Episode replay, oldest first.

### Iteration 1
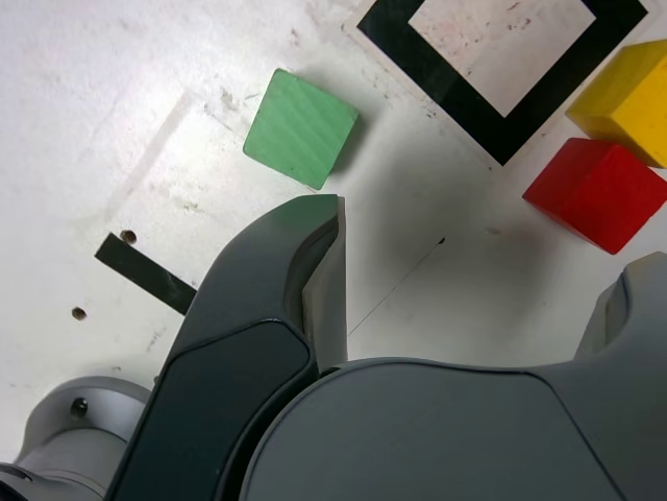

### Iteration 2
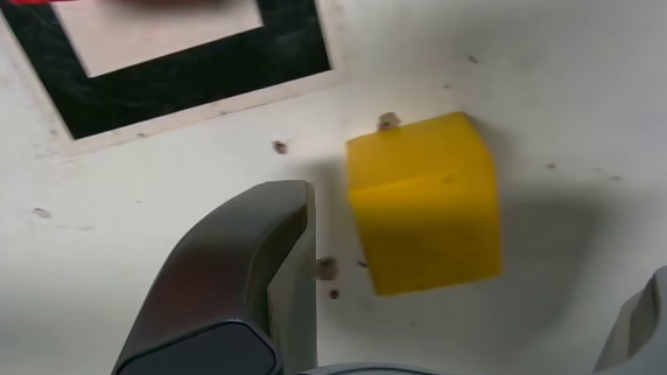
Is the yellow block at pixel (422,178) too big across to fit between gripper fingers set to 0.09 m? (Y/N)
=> N
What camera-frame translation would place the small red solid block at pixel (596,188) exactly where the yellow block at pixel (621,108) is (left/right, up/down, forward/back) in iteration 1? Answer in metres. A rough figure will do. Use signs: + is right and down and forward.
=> [0.00, -0.03, -0.01]
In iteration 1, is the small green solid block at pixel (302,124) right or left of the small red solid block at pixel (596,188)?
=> left
